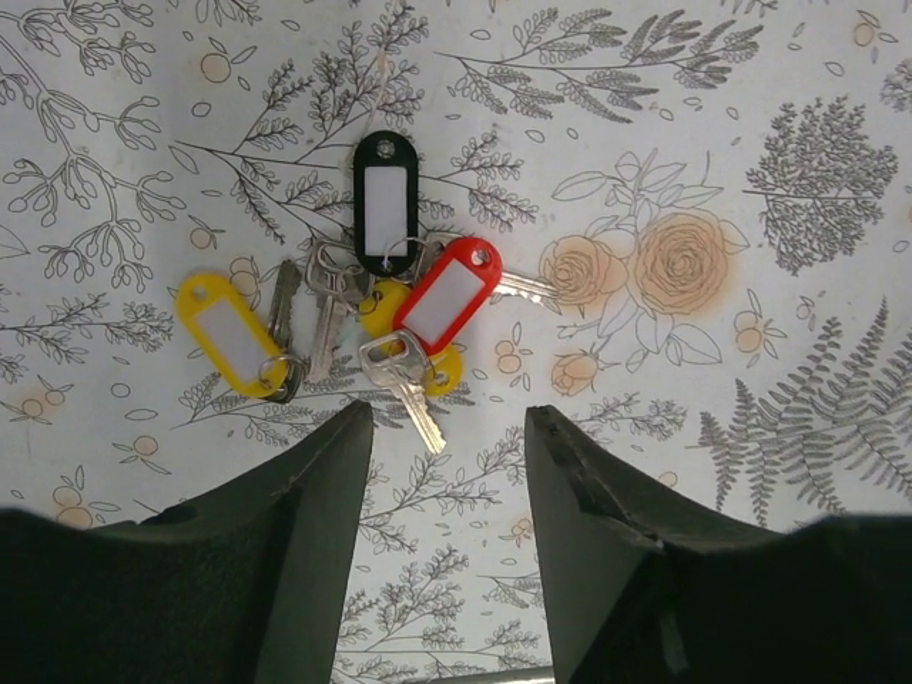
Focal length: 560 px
**If I poke the yellow key @ [214, 312] on its right side, will it slide toward the centre of the photo?**
no

**Hand placement for shoving the yellow key @ [214, 312] away from the gripper: left or right side of it, from the camera's view?**
right

